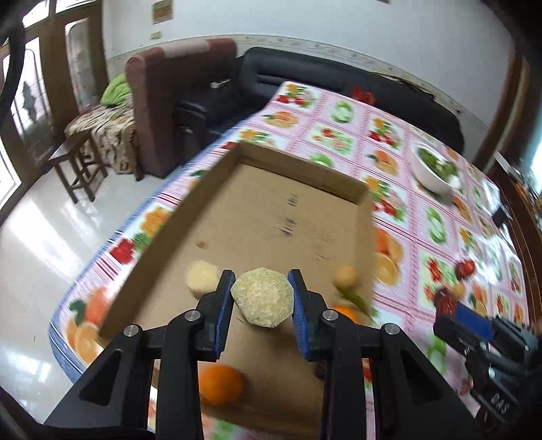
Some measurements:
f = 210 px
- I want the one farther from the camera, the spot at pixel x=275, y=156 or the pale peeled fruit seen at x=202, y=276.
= spot at pixel x=275, y=156
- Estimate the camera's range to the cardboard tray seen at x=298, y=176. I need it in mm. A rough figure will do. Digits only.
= 296
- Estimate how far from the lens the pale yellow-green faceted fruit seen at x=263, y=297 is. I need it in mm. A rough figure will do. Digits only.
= 95
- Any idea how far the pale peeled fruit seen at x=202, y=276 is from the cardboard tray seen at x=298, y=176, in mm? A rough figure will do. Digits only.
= 199
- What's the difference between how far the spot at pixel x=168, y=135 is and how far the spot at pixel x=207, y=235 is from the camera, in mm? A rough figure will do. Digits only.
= 996
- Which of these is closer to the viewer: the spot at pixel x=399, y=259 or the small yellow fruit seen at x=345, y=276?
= small yellow fruit seen at x=345, y=276
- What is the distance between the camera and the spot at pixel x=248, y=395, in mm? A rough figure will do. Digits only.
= 129
